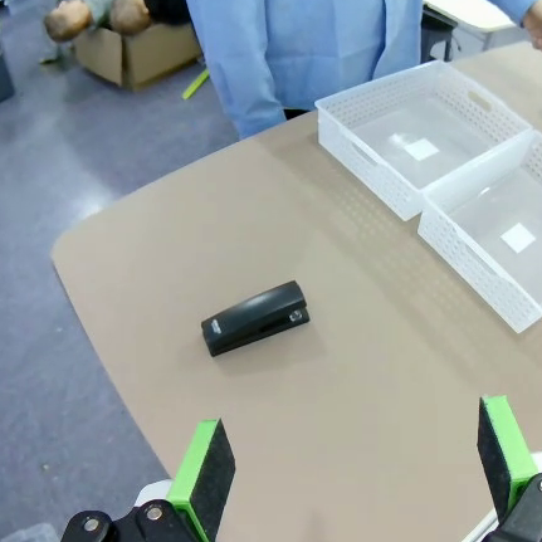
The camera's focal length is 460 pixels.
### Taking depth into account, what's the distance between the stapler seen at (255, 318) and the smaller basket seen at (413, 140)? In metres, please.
Roughly 0.420 metres in a straight line.

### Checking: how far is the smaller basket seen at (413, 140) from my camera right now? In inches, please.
Somewhere near 27.8 inches.

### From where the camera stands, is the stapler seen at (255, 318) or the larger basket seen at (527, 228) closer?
The stapler is nearer.

